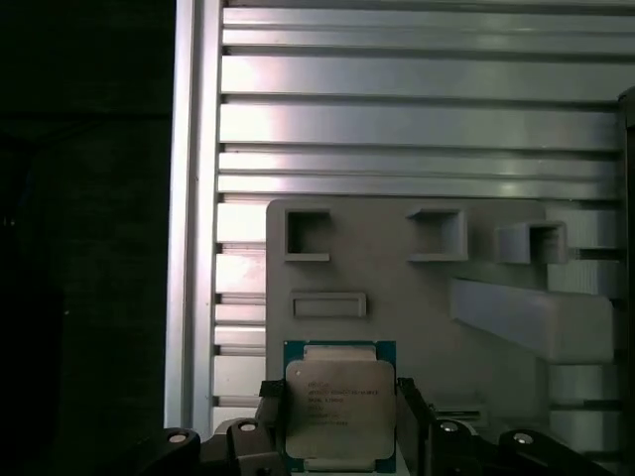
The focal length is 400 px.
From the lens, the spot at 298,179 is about 0.312 metres away.
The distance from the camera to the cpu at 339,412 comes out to 0.152 metres.
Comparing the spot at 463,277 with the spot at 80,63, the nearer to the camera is the spot at 463,277.
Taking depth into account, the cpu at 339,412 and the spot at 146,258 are 1.091 metres apart.
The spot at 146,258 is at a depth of 1.125 metres.
